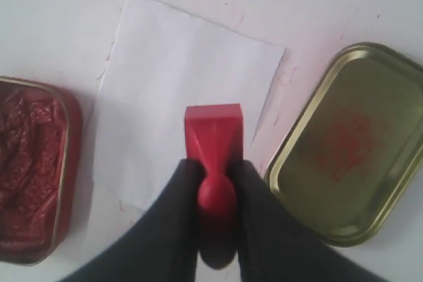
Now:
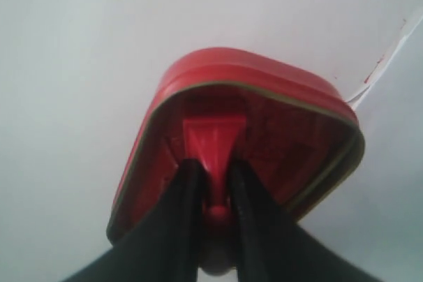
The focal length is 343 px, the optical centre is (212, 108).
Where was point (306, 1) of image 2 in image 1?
[51, 15]
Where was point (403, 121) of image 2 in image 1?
[142, 87]
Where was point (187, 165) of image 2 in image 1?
on the gripper
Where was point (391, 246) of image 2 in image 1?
[160, 187]
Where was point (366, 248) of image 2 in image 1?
[141, 194]
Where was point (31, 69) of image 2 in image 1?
out of view
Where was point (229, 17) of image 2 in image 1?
[0, 38]
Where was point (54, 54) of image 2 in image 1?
out of view
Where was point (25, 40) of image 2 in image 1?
out of view
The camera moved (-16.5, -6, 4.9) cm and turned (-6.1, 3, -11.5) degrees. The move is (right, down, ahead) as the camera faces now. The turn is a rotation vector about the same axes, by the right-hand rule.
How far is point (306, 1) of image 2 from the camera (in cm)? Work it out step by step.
In image 1: (51, 15)
Lens distortion: small
Corrected for the turn = (51, 15) rotated by (6.1, -3, 11.5) degrees = (49, -63)
Shift in x = 49 - 306 = -257 px
Pixels from centre = 49 - 212 = -163 px
Depth = (focal length · move right - pixels from centre · move ahead) / shift = (343 · (-16.5) - (-163) · 4.9) / (-257) = (-5659.5 - (-798.7)) / (-257) = -4860.8 / (-257) = 18.9 cm
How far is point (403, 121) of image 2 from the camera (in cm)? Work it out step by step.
In image 1: (142, 87)
Lens distortion: small
Corrected for the turn = (142, 87) rotated by (6.1, -3, 11.5) degrees = (131, 34)
Shift in x = 131 - 403 = -272 px
Pixels from centre = 131 - 212 = -81 px
Depth = (focal length · move right - pixels from centre · move ahead) / shift = (343 · (-16.5) - (-81) · 4.9) / (-272) = (-5659.5 - (-396.9)) / (-272) = -5262.6 / (-272) = 19.3 cm
